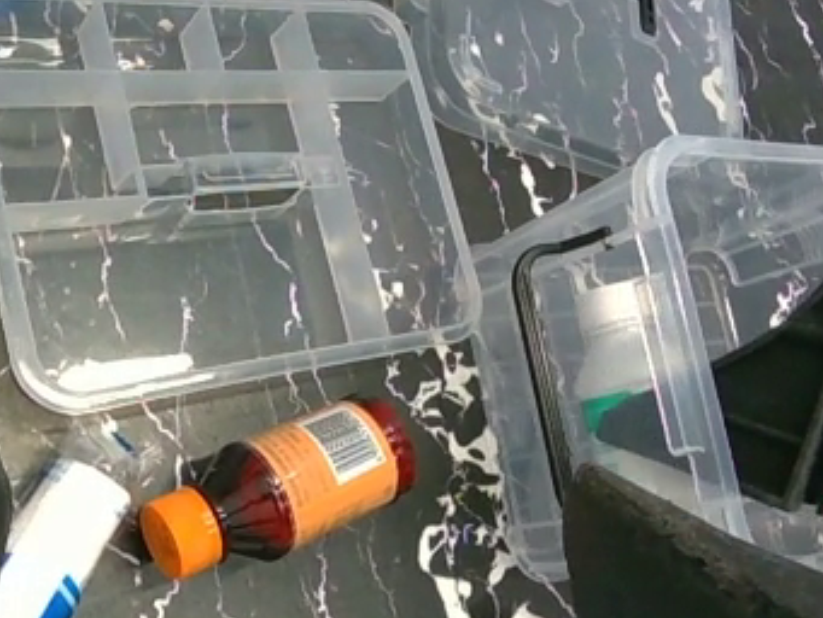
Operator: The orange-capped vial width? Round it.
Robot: ~4 cm
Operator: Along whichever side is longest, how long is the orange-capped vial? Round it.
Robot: ~10 cm
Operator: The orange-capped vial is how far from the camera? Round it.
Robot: ~32 cm
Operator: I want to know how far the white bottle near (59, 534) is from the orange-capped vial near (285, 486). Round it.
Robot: ~8 cm
